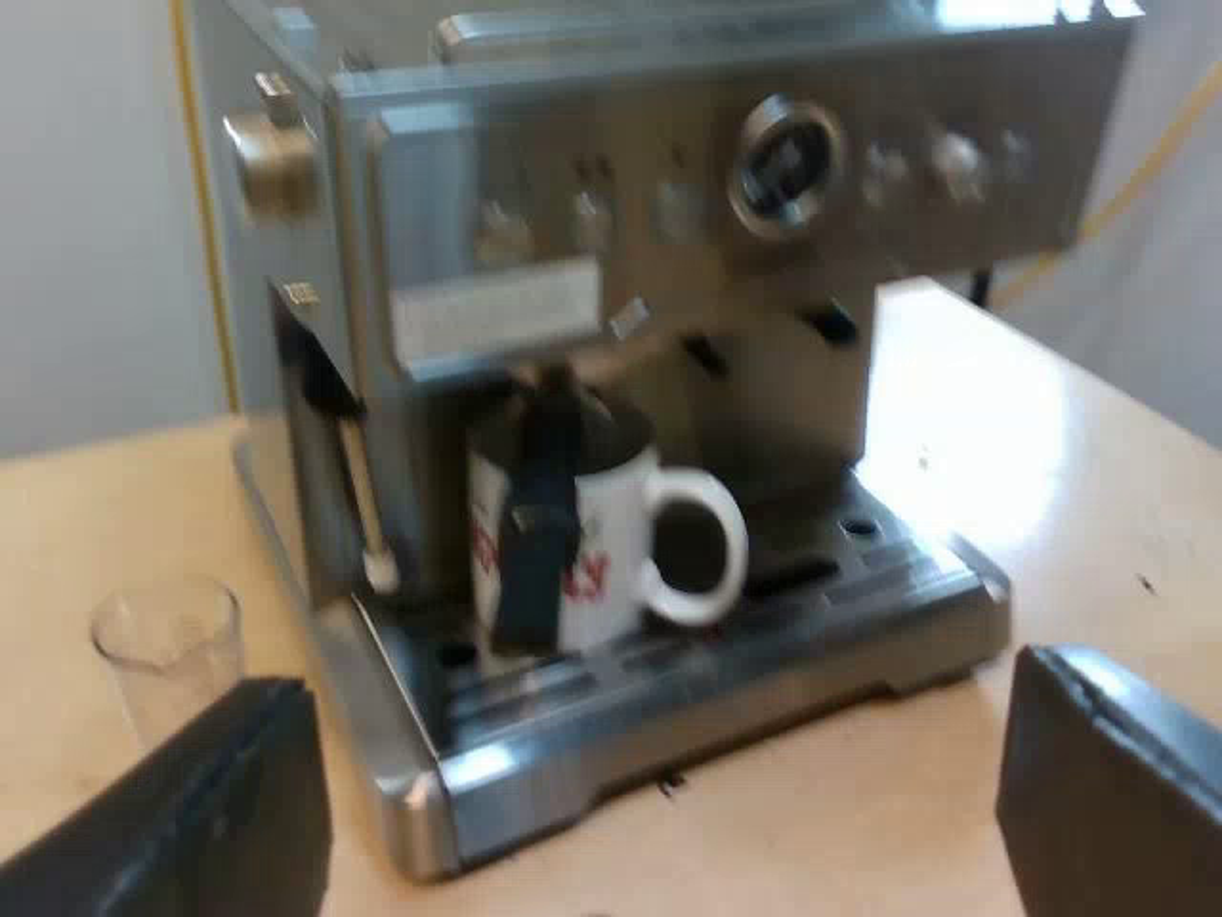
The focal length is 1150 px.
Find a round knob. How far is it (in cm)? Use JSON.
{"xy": [957, 157], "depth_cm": 42.3}
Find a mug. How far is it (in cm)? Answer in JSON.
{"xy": [613, 581], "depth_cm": 49.3}
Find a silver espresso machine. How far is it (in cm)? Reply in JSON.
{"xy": [655, 195], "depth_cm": 37.3}
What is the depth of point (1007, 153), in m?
0.436
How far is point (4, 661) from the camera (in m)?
0.570
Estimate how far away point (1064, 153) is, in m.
0.450
